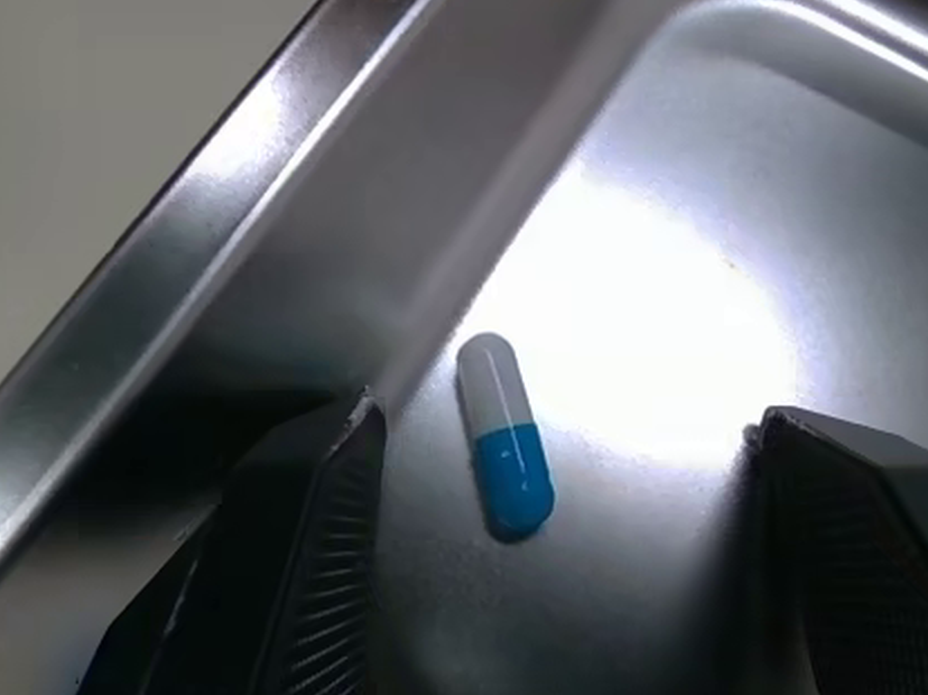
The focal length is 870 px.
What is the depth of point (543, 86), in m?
0.109
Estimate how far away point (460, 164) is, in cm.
10.2
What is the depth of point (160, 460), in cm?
8.2
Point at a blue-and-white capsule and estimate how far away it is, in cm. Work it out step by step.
Location: (516, 489)
Endpoints: (480, 334), (527, 535)
Size in the image = sqrt((527 - 480)**2 + (535 - 334)**2) = 206 px
True size ~ 2.4 cm
Distance = focal length * true size / size in the image = 870 * 2.4 / 206 = 10.1 cm
